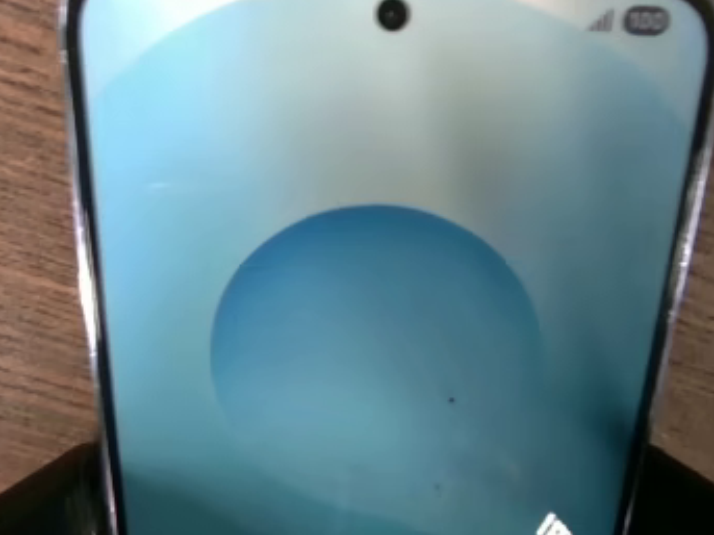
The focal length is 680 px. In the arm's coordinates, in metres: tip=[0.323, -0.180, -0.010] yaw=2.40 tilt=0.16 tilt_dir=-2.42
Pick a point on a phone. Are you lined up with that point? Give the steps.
Phone: pixel (394, 136)
Where the gripper would land: (367, 480)
Error right in the image ≈ 0.002 m
Error up in the image ≈ 0.049 m
Image right, in the arm's axes = (cos(yaw), sin(yaw)) = (cos(2.40), sin(2.40)) = (-0.737, 0.675)
Image up, in the arm's axes = (-sin(yaw), cos(yaw)) = (-0.675, -0.737)
Move = error right × image right + error up × image up = 0.002 × (-0.737, 0.675) + 0.049 × (-0.675, -0.737) = (-0.035, -0.035) m
Target = tip + move = (0.323, -0.180) + (-0.035, -0.035) = (0.288, -0.215) m
Distance to move = √((-0.035)² + (-0.035)²) = 0.049 m
Lined up (within 0.02 m)? 0.049 ≥ 0.02, so no
